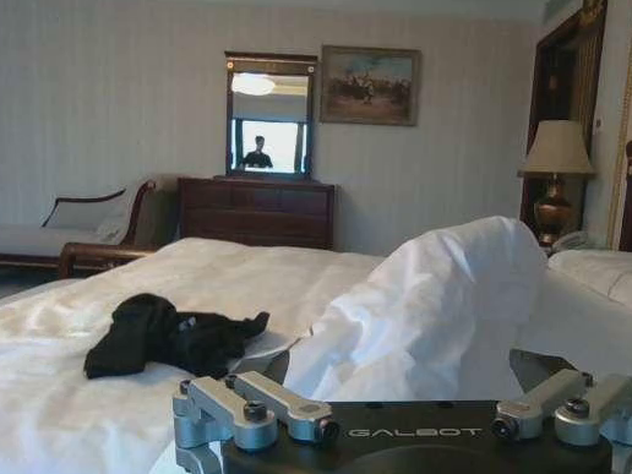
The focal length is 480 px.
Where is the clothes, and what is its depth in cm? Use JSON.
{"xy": [169, 334], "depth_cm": 83.7}
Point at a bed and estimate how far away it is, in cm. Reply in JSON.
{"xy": [54, 415], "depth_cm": 62.4}
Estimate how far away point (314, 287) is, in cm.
138.5
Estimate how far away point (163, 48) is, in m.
3.892
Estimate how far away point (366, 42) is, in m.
3.915
